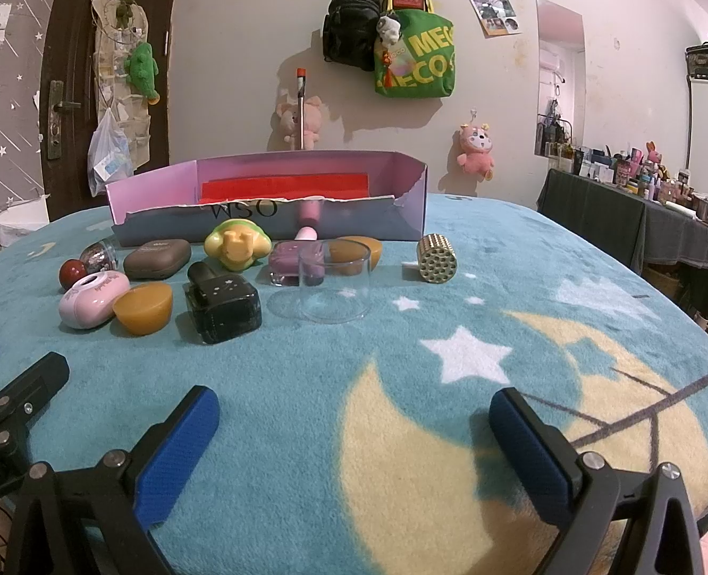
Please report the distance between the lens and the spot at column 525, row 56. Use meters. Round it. around 1.08 m
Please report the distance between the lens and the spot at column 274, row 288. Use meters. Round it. around 0.20 m
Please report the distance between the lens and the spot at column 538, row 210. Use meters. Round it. around 1.41 m
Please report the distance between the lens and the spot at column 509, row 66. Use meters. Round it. around 1.12 m
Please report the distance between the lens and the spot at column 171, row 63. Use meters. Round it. around 1.11 m
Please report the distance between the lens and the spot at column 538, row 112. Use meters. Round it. around 1.21 m
